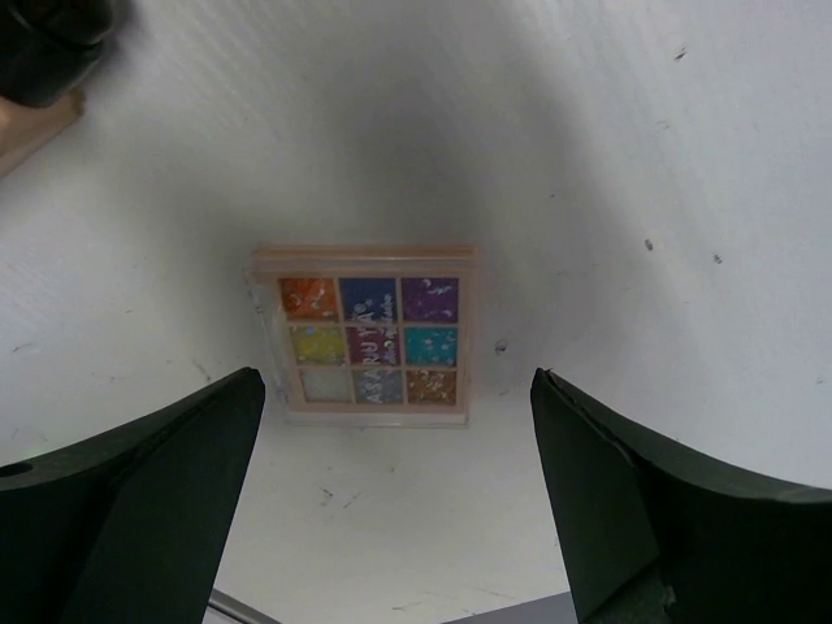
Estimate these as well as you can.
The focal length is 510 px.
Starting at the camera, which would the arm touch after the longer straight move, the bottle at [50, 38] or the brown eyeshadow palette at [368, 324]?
the brown eyeshadow palette

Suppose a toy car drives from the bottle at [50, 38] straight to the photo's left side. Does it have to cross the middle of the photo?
no

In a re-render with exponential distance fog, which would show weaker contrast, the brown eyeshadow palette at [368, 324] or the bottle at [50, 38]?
the brown eyeshadow palette

